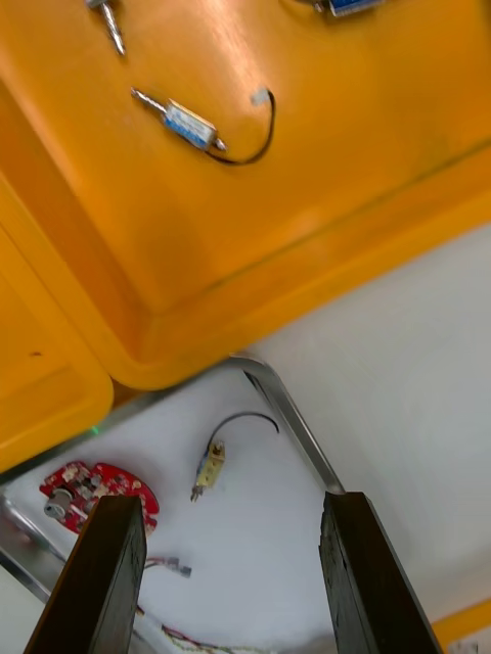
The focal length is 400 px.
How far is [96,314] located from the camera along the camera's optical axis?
207 millimetres

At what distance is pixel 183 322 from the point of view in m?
0.250

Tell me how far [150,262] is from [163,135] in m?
0.078

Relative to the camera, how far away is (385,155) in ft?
0.841

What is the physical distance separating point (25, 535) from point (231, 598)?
0.197m

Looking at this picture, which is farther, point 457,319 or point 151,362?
point 457,319

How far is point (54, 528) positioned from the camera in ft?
1.088

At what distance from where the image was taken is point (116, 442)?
0.308 metres

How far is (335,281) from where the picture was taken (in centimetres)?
21.2

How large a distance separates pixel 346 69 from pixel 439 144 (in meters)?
0.077

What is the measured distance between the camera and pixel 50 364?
0.927 feet

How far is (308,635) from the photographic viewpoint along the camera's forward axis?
1.320 feet

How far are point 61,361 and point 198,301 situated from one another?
108 millimetres

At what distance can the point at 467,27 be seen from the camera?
236 millimetres

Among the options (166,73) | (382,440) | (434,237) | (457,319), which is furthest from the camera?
(382,440)

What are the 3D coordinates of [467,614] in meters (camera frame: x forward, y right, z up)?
(0.427, 0.250, -0.320)

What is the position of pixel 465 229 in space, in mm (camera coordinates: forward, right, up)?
(208, 120, 46)

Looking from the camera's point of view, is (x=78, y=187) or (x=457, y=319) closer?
(x=78, y=187)

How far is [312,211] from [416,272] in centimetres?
9.2

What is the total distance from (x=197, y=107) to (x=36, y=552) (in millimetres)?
357

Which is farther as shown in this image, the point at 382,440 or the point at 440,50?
the point at 382,440

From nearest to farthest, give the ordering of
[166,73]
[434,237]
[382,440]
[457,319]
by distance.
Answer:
[434,237] < [166,73] < [457,319] < [382,440]

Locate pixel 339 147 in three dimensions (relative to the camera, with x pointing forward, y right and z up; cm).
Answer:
(25.2, 6.5, 10.7)
